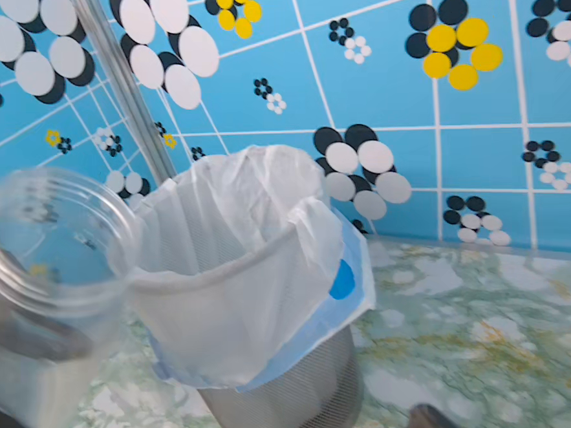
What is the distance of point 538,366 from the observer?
1.784 ft

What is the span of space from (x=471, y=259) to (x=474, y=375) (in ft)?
0.60

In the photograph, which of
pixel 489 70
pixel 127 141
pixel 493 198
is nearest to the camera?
pixel 489 70

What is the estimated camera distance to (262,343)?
0.37m

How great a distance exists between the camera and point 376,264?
724mm

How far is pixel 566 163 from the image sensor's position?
2.048 feet

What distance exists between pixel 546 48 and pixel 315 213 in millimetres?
356

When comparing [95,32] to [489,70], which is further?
[95,32]

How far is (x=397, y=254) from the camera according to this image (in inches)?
28.80

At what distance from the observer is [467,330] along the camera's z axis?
23.51 inches

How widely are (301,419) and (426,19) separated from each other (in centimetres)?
46.8

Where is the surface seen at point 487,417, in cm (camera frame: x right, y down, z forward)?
(19.2, 18.9, 50.8)

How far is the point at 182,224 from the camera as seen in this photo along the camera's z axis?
0.54 metres

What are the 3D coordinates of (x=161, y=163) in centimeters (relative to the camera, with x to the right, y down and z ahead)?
(-28.6, -11.1, 96.5)

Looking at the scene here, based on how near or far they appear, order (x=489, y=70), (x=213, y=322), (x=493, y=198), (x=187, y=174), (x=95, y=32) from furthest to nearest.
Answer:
(x=95, y=32) → (x=493, y=198) → (x=489, y=70) → (x=187, y=174) → (x=213, y=322)

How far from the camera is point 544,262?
2.144 feet

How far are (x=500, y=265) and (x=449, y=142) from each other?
16.7cm

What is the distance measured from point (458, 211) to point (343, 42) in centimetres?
29.1

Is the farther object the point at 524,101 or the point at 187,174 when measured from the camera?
the point at 524,101

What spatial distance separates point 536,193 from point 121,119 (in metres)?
0.74

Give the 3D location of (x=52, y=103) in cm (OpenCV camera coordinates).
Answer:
(-45.3, -20.4, 76.1)

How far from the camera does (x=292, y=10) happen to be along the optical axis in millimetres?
645

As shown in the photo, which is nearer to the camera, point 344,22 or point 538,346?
point 538,346
